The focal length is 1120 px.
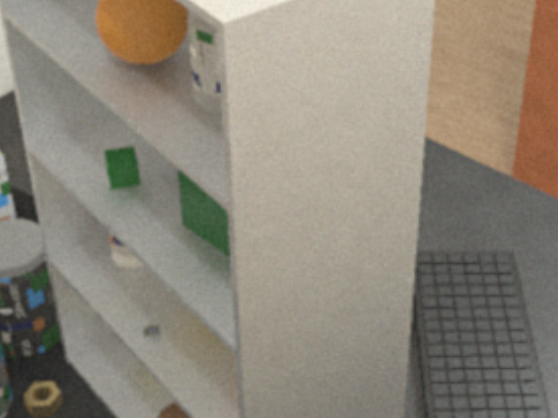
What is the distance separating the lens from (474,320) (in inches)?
50.13

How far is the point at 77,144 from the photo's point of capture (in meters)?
1.074

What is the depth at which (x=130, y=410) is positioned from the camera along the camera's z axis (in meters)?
1.194

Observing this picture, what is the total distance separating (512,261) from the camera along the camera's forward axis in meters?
1.349

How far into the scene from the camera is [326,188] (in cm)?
81.8

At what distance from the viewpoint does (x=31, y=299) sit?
1.215 meters

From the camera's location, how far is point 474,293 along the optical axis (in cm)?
130.2

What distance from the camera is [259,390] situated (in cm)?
89.5
